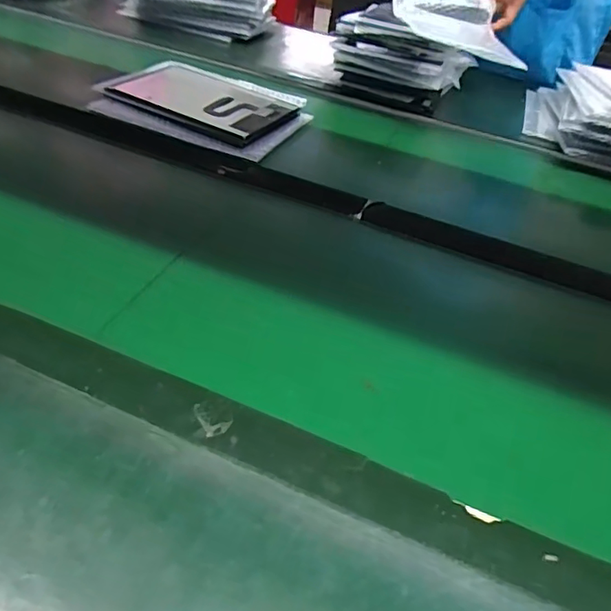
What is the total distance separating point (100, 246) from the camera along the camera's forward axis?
584mm

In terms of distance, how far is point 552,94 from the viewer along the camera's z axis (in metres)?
0.911

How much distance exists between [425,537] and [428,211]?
2.364 feet

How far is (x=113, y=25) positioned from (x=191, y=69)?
28.2cm

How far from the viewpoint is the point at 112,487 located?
0.328m

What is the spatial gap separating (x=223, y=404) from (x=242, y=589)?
12.2cm

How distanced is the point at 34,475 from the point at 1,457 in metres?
0.027

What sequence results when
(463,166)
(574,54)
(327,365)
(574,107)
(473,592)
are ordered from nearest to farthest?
(473,592) < (327,365) < (574,107) < (463,166) < (574,54)

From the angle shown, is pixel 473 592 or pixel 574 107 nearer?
pixel 473 592

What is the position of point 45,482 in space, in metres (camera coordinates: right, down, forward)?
(-0.165, 0.112, 0.323)

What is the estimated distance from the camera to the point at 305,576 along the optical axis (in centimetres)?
30.2

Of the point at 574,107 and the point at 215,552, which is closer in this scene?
the point at 215,552

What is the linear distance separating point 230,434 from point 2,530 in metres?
0.147

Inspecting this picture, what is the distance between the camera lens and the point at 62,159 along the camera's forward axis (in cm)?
148.0

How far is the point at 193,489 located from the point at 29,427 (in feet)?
0.402

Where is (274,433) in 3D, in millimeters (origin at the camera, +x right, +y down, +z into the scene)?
(-22, 90, 360)

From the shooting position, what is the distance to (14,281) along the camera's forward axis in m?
0.488

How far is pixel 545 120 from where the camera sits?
0.844m

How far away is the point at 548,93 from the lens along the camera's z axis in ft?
3.033

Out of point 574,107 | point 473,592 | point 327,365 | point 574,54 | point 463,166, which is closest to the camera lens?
point 473,592

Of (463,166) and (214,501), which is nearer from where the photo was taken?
(214,501)

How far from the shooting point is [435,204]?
3.091ft

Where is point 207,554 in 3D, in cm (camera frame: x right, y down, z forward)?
(-5.8, 14.8, 30.4)
